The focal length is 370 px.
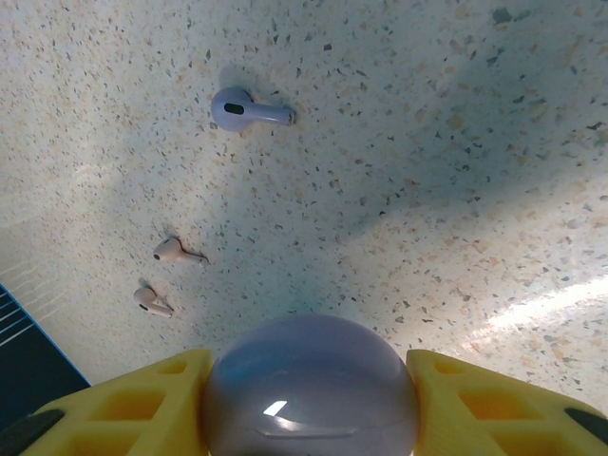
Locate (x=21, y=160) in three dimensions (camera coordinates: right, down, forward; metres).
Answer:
(-0.230, -0.058, 0.298)

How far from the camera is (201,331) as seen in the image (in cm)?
26.6

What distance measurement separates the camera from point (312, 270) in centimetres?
16.9

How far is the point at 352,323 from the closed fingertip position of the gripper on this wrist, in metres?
0.018

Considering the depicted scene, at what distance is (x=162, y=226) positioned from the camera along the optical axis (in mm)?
224

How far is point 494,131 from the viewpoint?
0.101 metres

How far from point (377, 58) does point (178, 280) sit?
0.194 m

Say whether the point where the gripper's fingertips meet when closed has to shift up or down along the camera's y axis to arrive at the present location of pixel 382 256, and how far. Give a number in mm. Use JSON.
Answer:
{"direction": "up", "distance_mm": 25}

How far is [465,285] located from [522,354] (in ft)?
0.106

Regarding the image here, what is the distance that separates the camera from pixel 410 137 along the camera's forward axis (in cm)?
11.5

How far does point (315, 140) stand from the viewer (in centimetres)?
13.4

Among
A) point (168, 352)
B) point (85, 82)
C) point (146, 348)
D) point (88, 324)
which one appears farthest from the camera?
point (88, 324)

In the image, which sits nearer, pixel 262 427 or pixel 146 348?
pixel 262 427

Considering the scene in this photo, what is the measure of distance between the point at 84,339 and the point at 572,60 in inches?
21.63

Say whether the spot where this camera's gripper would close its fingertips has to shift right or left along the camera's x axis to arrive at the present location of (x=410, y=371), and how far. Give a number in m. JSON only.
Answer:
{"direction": "right", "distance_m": 0.022}

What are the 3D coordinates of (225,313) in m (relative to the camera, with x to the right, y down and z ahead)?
(-0.050, 0.052, 0.234)

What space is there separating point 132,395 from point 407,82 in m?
0.105

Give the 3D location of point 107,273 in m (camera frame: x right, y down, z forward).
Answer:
(-0.168, 0.035, 0.314)

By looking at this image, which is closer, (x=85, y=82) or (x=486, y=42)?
(x=486, y=42)

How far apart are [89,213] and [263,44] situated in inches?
8.40

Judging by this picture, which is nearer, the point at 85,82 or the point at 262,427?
the point at 262,427

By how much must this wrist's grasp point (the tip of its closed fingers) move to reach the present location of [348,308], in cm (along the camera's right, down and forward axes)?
(1.8, 0.0, 7.6)

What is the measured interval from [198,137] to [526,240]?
5.36 inches

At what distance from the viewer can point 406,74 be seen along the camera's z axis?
0.107 meters

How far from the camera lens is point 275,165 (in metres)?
0.151

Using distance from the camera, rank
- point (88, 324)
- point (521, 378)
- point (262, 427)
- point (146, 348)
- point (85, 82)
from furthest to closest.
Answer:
1. point (88, 324)
2. point (146, 348)
3. point (85, 82)
4. point (521, 378)
5. point (262, 427)

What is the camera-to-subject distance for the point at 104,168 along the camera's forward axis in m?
0.230
